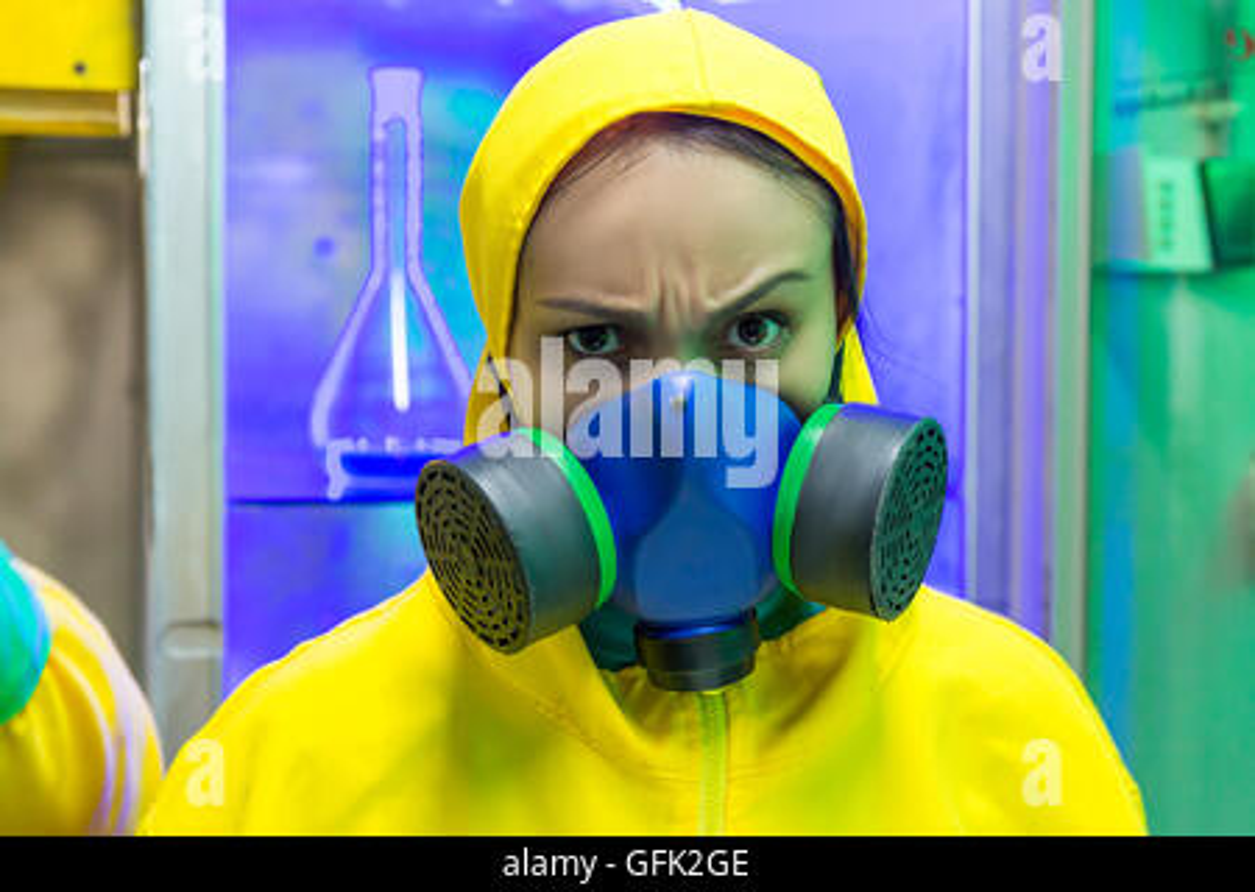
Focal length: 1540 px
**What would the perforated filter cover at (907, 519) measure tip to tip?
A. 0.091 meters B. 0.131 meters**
A.

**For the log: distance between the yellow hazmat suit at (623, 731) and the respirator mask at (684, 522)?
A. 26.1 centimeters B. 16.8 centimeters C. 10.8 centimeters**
C.

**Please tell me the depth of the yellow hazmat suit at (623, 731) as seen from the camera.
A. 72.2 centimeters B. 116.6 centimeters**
A.

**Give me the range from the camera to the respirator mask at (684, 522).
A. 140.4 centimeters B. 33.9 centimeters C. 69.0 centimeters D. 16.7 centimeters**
C.

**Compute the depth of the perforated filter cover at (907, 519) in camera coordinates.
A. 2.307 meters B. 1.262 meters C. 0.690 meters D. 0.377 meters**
C.

